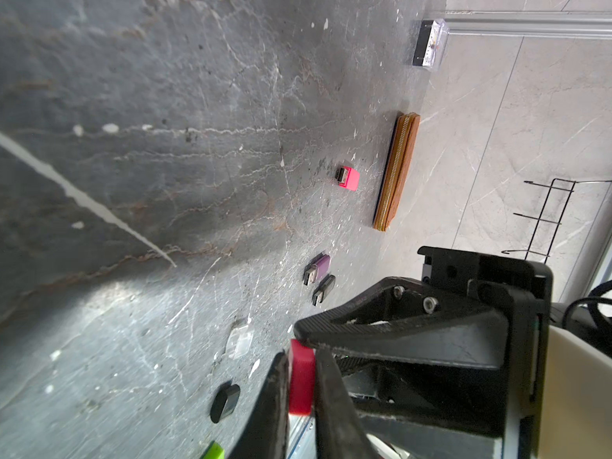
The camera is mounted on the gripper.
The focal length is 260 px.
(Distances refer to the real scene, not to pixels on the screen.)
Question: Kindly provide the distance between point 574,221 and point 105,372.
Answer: 88.2 cm

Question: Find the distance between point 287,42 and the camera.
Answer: 11.9 cm

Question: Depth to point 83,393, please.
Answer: 8.2 cm

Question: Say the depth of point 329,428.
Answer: 6.7 cm

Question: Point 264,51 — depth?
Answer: 10.8 cm

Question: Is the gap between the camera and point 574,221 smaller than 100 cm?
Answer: yes

